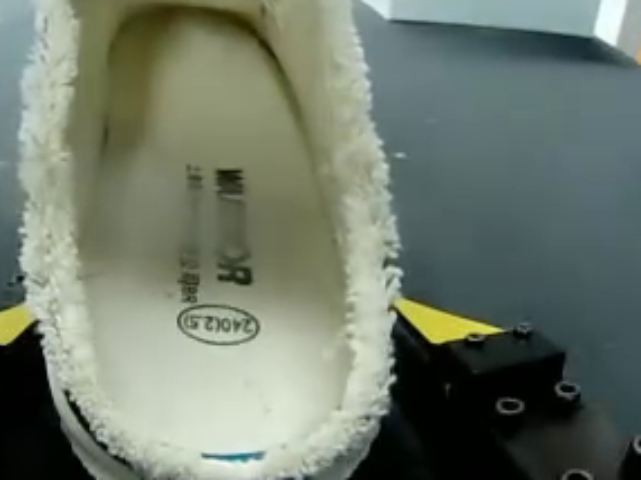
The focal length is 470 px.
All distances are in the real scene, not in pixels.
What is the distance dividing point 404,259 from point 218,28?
100mm

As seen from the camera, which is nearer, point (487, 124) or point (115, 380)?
point (115, 380)

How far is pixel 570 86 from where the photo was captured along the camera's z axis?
0.318 metres

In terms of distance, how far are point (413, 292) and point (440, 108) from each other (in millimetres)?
140

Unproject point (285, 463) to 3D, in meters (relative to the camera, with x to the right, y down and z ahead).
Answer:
(-0.004, 0.037, 0.072)

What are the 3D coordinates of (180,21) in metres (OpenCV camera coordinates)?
(-0.045, -0.071, 0.137)

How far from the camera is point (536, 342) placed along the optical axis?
8.6 cm

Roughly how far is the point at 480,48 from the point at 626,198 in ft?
0.629

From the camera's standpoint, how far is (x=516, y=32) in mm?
406

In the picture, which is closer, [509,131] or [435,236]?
[435,236]

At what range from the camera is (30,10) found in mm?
306

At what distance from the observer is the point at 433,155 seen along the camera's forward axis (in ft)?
0.707

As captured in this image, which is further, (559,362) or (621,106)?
(621,106)

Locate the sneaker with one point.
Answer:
[209, 169]

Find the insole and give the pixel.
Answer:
[209,238]

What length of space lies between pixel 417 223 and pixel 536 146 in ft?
0.357

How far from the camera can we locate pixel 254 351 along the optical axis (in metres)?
0.095

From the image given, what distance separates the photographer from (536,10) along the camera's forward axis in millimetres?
407

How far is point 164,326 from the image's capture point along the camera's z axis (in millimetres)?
95
